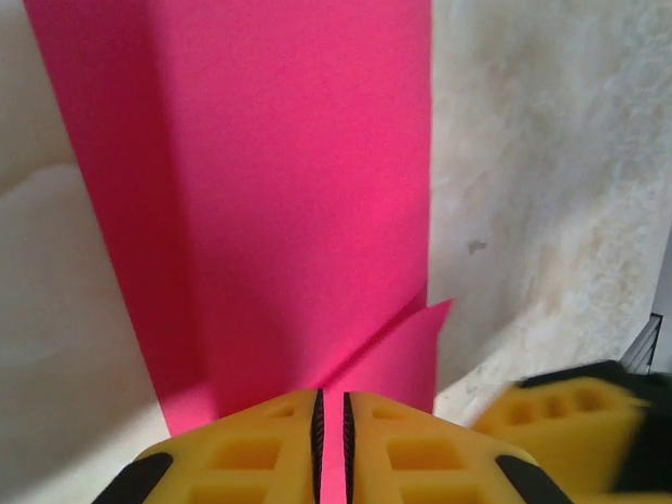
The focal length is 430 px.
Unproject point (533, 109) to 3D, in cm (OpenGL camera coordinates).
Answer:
(8.8, 6.3, -19.0)

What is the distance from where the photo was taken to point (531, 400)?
0.153m

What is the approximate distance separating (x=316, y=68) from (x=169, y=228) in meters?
0.053

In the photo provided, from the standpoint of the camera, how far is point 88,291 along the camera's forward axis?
0.080 m

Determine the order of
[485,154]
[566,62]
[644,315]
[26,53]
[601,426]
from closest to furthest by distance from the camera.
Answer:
1. [26,53]
2. [601,426]
3. [485,154]
4. [566,62]
5. [644,315]

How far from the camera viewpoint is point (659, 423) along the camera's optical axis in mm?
134

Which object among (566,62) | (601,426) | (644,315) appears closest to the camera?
(601,426)

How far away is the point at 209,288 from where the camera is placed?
0.099 m

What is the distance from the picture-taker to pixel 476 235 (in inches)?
7.04

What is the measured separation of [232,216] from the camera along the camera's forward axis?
0.326ft

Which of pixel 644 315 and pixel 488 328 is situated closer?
pixel 488 328

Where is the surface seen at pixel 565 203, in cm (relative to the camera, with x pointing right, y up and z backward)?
(13.1, 2.7, -24.2)

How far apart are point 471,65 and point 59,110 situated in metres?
0.130

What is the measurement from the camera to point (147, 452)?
2.56 inches

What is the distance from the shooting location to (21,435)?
0.077m

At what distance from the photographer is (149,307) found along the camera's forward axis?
0.294 ft

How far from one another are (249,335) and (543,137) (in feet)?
0.563

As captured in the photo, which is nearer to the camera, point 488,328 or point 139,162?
point 139,162

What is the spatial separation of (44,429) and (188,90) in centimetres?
7.2

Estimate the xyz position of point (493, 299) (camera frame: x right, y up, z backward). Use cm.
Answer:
(7.5, -2.3, -20.4)

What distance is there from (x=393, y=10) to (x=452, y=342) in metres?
0.131

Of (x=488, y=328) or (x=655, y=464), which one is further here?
(x=488, y=328)

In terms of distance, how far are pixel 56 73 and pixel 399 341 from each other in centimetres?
12.6
